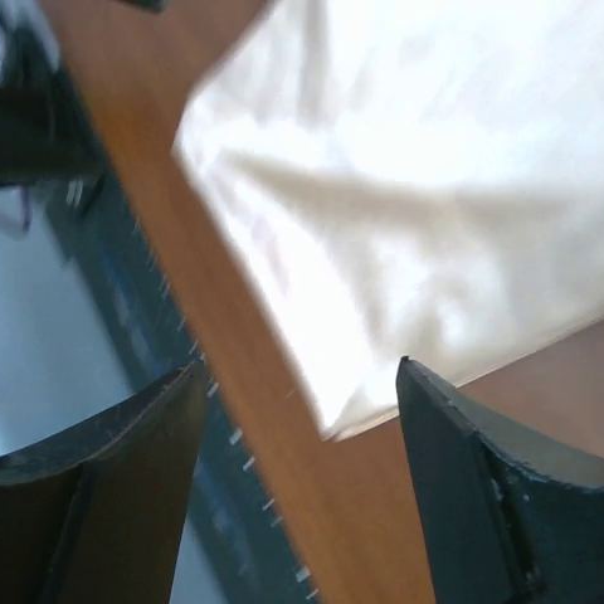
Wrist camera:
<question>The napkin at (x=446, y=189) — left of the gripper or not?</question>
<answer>no</answer>
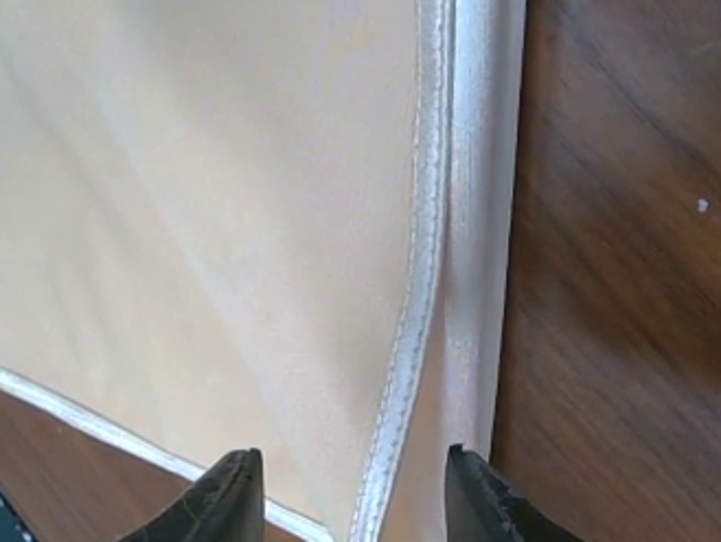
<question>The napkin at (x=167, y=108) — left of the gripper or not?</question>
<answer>yes</answer>
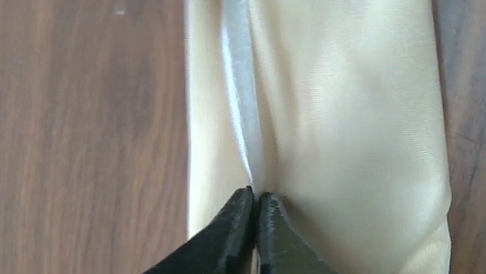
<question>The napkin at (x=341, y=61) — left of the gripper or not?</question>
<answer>no</answer>
